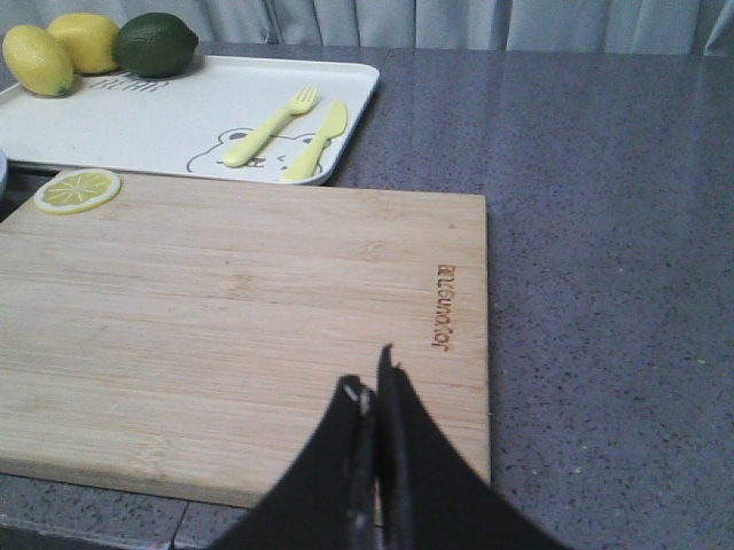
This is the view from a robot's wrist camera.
Question: What's the straight distance from the yellow fork seen at (270, 130) over to the cutting board seen at (228, 309)? Round it.
Answer: 25cm

Question: What's the straight distance from pixel (384, 337) over to the tray seen at (172, 114)? Round it.
Answer: 39cm

Question: What's the straight distance from pixel (332, 245) over to pixel (358, 21)? Round it.
Answer: 46cm

Question: What's the straight distance from pixel (101, 37) over to pixel (458, 254)? Round it.
Answer: 51cm

Question: What's the straight distance from pixel (407, 166) over to pixel (359, 135)? Round it.
Answer: 7cm

Question: Depth reading at the yellow fork seen at (270, 130)? Round it.
Answer: 51cm

Question: Which one is less deep in the scene, the cutting board seen at (228, 309) or the tray seen at (172, 114)?
Answer: the cutting board

